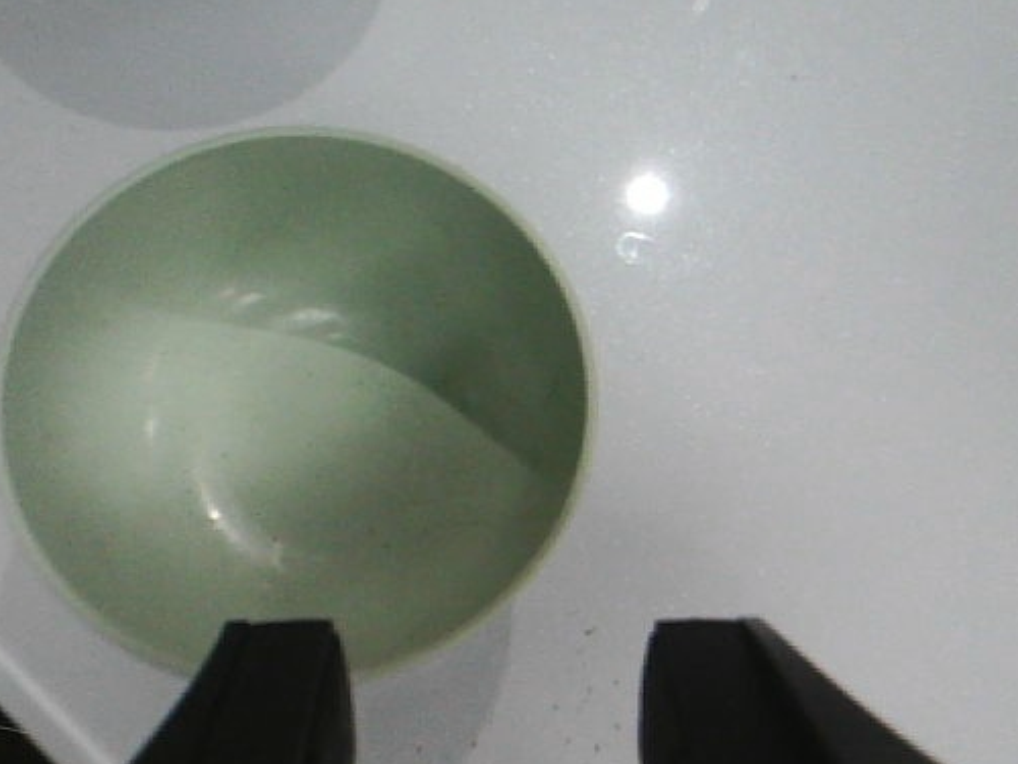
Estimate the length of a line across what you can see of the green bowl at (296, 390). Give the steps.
Actual size ≈ 12.7 cm
Edges: (3, 401), (587, 401)
Size in pixels = 587 − 3 = 584 px
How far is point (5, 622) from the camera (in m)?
0.268
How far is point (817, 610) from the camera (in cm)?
27.8
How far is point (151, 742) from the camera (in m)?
0.090
